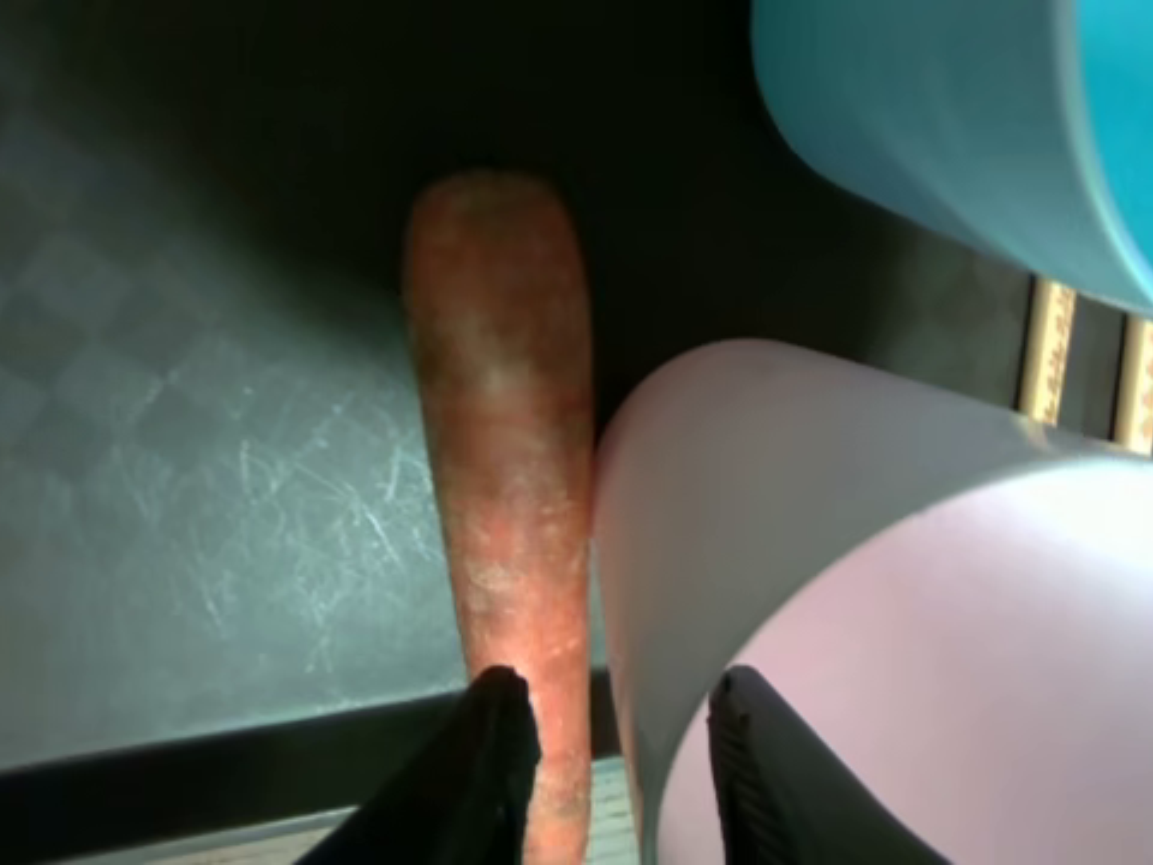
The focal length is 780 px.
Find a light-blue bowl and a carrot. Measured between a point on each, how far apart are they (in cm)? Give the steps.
Light-blue bowl: at (1125, 140), depth ≈ 11.2 cm
Carrot: at (496, 296), depth ≈ 11.0 cm
Difference in the image plane ≈ 9.4 cm
Depth difference = 11.2 - 11.0 = 0.2 cm
Total distance = √(difference in the image plane² + depth difference²) = √(9.4² + 0.2²) = 9.4 cm
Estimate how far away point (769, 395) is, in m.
0.11
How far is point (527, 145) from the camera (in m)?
0.13
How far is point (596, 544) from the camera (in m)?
0.13
